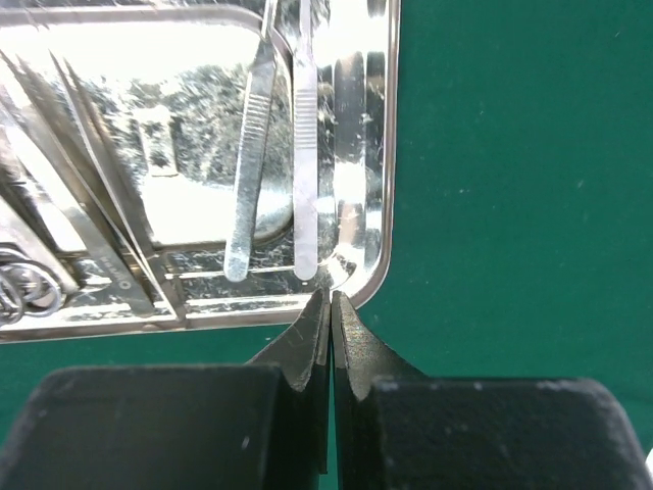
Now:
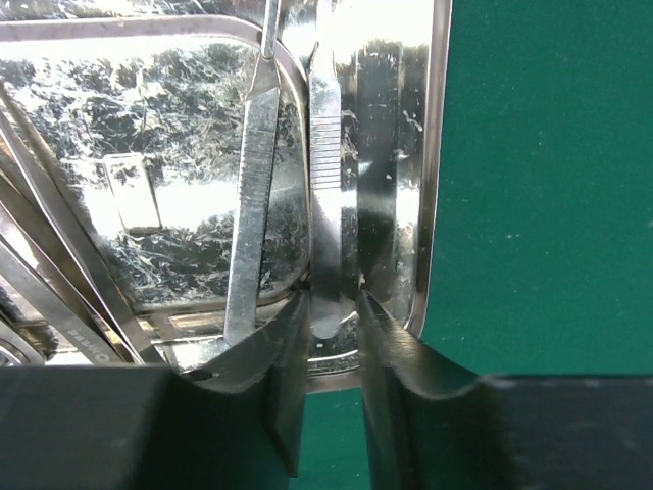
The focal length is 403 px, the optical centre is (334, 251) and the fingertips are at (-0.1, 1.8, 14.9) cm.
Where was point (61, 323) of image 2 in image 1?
[96, 249]
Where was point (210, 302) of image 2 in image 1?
[214, 241]
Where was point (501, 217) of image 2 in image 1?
[453, 174]
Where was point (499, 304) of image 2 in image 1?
[456, 251]
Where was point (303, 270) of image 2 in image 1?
[289, 215]
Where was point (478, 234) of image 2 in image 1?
[434, 188]
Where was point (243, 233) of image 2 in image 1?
[243, 179]
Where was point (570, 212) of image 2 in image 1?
[511, 172]
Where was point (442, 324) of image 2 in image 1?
[408, 268]
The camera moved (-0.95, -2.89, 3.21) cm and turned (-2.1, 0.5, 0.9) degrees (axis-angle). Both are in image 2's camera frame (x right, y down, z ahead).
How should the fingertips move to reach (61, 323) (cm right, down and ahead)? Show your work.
Same point in image 1: (96, 249)
Lens distortion: small
With the camera's turn undone = (96, 249) rotated by (2.1, -0.5, -0.9) degrees = (91, 238)
Disparity in y = 238 - 323 = -85 px
Pixels from centre = 238 - 251 = -13 px
Depth = (focal length * move down - pixels from centre * move ahead) / disparity = (403 * (-2.89) - (-13) * 3.21) / (-85) = (-1164.67 - (-41.73)) / (-85) = -1122.94 / (-85) = 13.2 cm
Right of the camera ~ -9.1 cm
Down from the camera ~ 2.4 cm
From the fingertips = (right, down, depth) - fingertips = (-9.1, 2.4, 13.2) - (-0.1, 1.8, 14.9) = (-9.0, 0.6, -1.7) cm
Is that point where the fingertips would close? no
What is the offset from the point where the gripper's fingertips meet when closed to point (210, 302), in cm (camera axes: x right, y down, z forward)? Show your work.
Same point in image 1: (214, 241)
Lens distortion: small
With the camera's turn undone = (214, 241) rotated by (2.1, -0.5, -0.9) degrees = (210, 228)
Disparity in y = 228 - 302 = -74 px
Pixels from centre = 228 - 251 = -23 px
Depth = (focal length * move down - pixels from centre * move ahead) / disparity = (403 * (-2.89) - (-23) * 3.21) / (-74) = (-1164.67 - (-73.83)) / (-74) = -1090.84 / (-74) = 14.7 cm
Right of the camera = (x - centre x) * depth / focal length = (210 - 334) * 14.7 / 403 = -4.5 cm
Down from the camera = (y - centre y) * depth / focal length = (302 - 251) * 14.7 / 403 = 1.9 cm
From the fingertips = (right, down, depth) - fingertips = (-4.5, 1.9, 14.7) - (-0.1, 1.8, 14.9) = (-4.4, 0.1, -0.2) cm
Is that point where the fingertips would close? maybe
